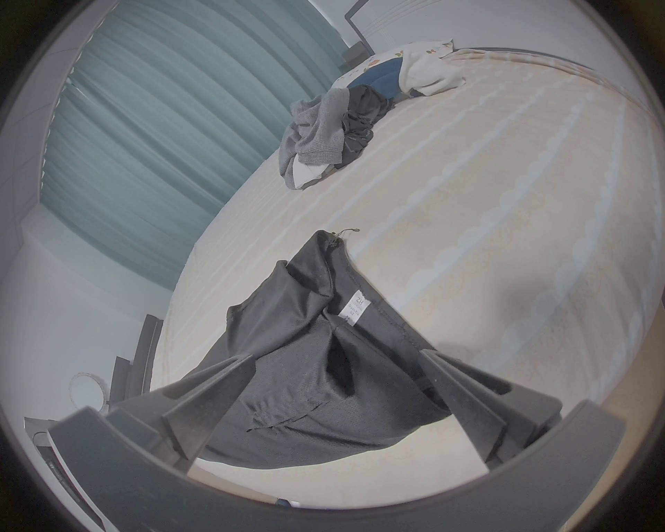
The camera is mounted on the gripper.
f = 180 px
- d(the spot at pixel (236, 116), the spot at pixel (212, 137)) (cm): 25.5
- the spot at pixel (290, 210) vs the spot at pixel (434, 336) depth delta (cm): 23.9
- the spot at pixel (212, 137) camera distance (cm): 106.3
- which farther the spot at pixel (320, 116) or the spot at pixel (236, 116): spot at pixel (236, 116)
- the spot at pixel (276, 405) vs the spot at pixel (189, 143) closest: spot at pixel (276, 405)
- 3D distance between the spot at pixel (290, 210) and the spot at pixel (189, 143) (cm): 153.3
